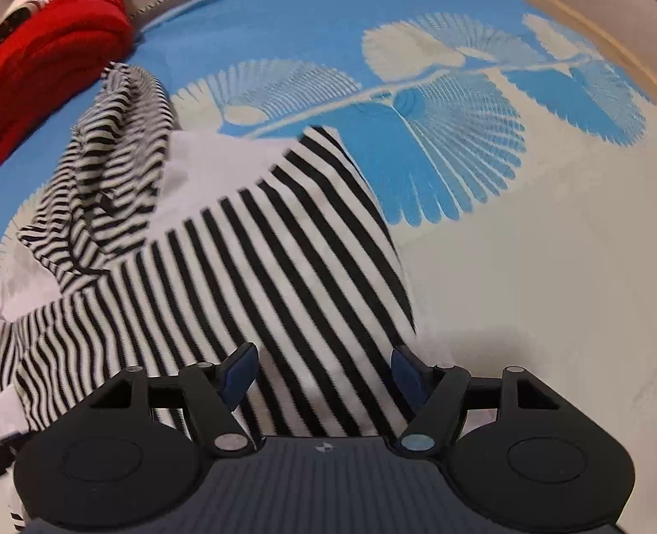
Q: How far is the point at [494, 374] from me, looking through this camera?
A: 164 mm
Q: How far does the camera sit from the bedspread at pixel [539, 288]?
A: 181 mm
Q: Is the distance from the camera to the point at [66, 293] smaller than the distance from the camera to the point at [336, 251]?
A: no
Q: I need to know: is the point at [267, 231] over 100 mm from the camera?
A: yes
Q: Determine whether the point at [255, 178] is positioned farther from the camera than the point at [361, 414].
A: yes
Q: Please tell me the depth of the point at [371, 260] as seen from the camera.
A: 191 mm
